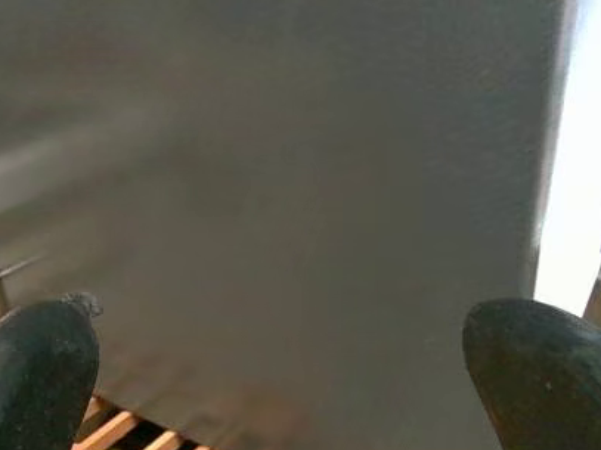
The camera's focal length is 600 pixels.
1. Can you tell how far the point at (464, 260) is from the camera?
around 261mm
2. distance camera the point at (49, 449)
around 73mm
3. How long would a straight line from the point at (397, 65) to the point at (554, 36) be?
around 55mm
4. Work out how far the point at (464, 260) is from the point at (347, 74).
around 91mm
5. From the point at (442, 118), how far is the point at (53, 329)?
around 194mm
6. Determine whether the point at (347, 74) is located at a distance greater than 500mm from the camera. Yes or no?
no
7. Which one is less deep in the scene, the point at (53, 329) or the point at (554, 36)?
the point at (53, 329)
